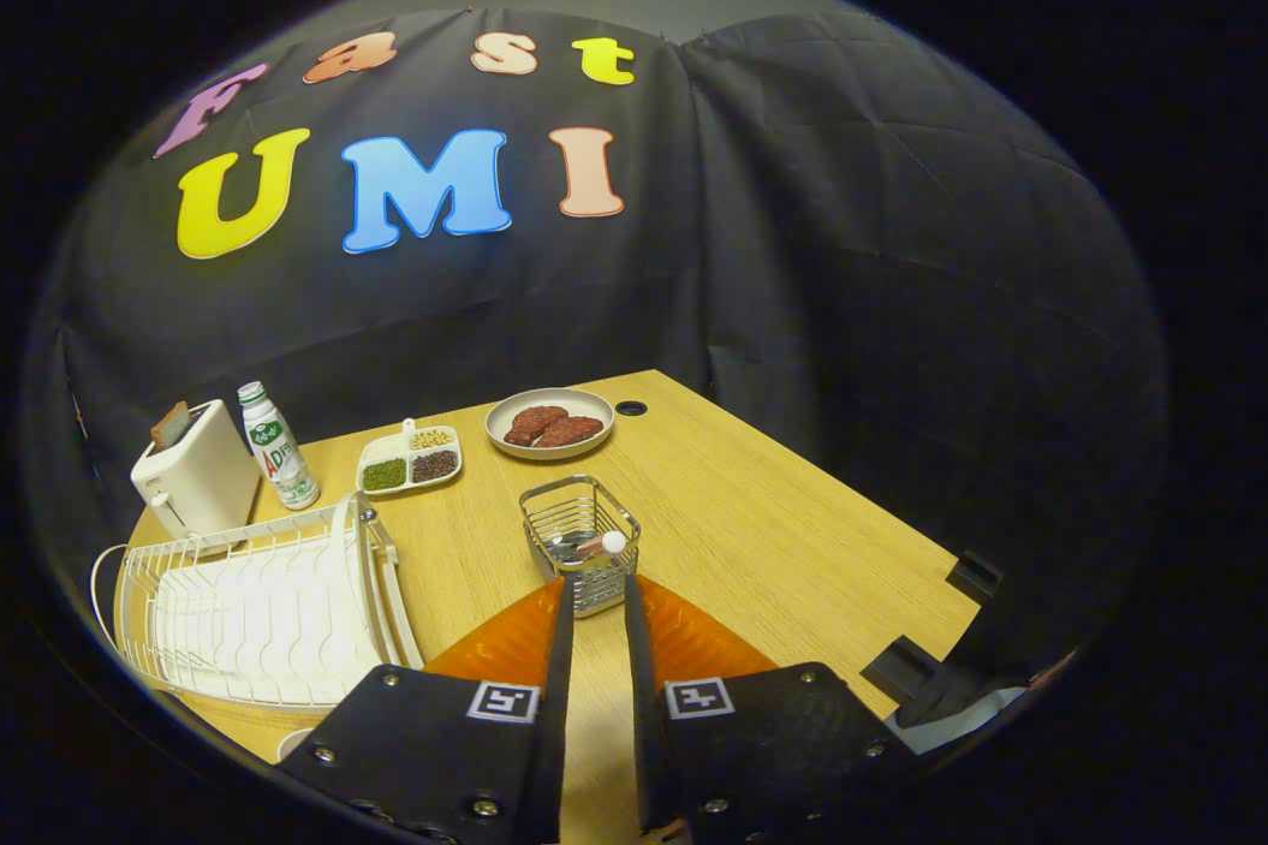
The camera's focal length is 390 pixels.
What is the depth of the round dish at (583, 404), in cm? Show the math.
Actual span ≈ 19.7 cm
Edges: (484, 424), (613, 424)
Span in pixels = 613 − 484 = 129 px
Depth = focal length × actual span ÷ span in pixels = 390 × 19.7 ÷ 129 = 59.6 cm
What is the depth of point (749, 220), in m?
0.791
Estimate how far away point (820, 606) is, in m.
0.272
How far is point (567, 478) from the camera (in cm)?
32.7
